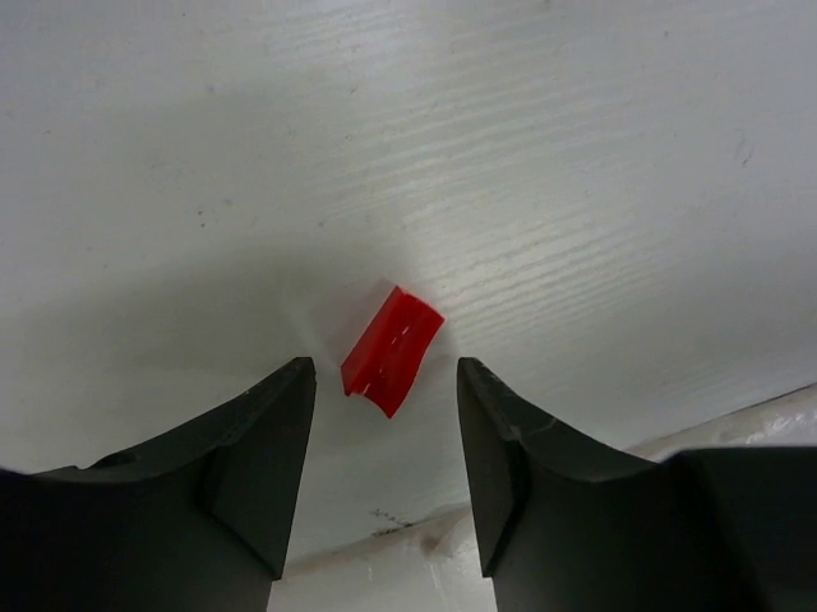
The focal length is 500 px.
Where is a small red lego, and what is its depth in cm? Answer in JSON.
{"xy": [392, 349], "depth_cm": 14.5}
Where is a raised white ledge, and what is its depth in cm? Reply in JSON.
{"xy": [741, 413], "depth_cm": 19.1}
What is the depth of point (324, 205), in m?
0.139
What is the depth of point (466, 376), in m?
0.130
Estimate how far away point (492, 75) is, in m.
0.137
